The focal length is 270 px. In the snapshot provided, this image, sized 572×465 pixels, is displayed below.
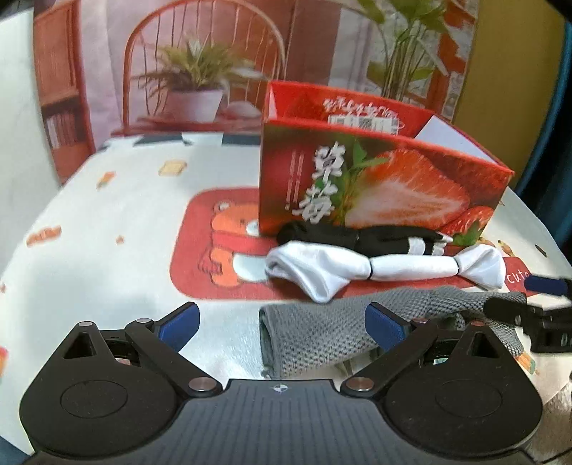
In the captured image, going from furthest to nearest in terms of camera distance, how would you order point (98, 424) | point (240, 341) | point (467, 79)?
1. point (467, 79)
2. point (240, 341)
3. point (98, 424)

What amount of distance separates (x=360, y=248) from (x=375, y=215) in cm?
4.2

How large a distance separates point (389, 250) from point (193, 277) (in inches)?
7.52

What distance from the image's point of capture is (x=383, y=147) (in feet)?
0.701

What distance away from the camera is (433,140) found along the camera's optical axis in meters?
0.369

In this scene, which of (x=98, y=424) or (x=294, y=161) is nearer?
(x=98, y=424)

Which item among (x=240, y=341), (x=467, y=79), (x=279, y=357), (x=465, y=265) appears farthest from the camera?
(x=467, y=79)

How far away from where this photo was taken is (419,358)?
69 mm

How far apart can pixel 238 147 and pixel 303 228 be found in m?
0.268

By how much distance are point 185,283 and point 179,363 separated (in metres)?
0.172

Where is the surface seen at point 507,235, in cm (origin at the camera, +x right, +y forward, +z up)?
(38.3, 33.0, 0.9)

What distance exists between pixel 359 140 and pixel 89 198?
360 mm

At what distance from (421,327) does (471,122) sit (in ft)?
2.584

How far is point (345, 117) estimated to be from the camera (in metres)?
0.395

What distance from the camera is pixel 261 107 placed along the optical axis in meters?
0.594

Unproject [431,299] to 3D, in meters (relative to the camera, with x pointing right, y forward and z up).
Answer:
(0.128, 0.197, -0.050)

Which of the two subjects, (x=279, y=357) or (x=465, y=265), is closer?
(x=279, y=357)

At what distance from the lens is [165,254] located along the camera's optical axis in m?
0.252

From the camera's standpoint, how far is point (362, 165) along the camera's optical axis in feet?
0.743

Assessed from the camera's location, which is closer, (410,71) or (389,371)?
(389,371)

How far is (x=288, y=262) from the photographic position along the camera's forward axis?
0.714 feet

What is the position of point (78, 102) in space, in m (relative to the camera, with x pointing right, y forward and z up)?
(-0.550, 0.487, 0.375)

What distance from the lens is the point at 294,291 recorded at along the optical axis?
0.772 feet
